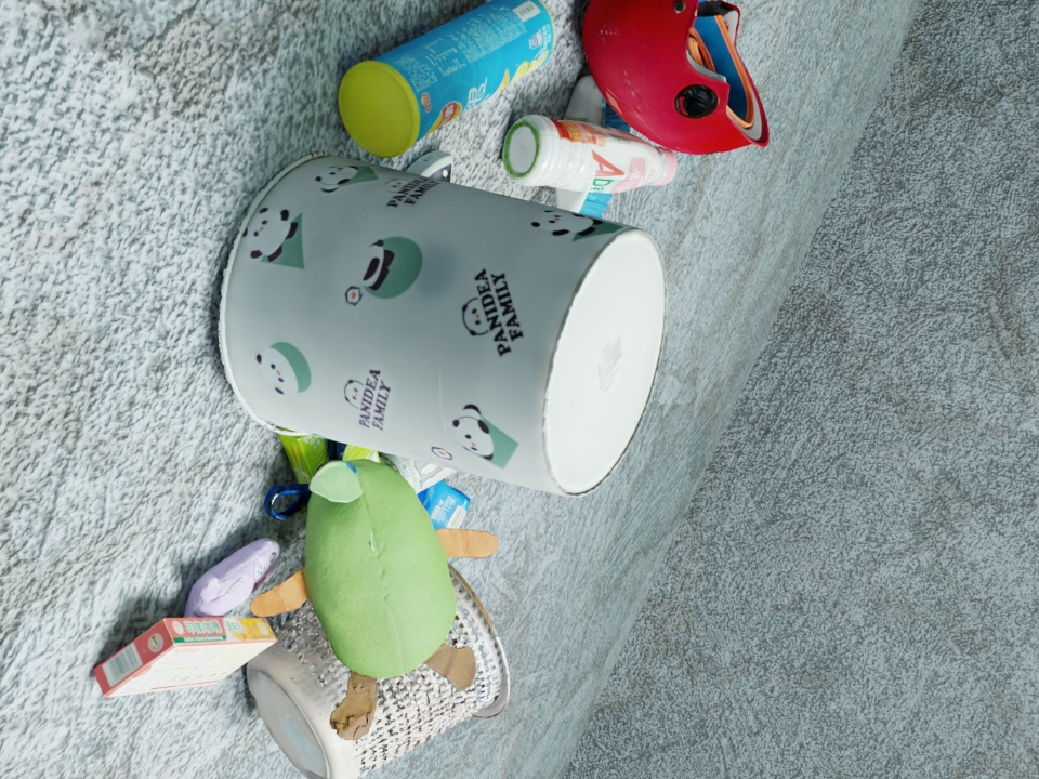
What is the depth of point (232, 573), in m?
0.83
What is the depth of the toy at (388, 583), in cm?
86.9
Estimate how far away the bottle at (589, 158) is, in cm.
100.8
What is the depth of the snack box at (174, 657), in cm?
82.8
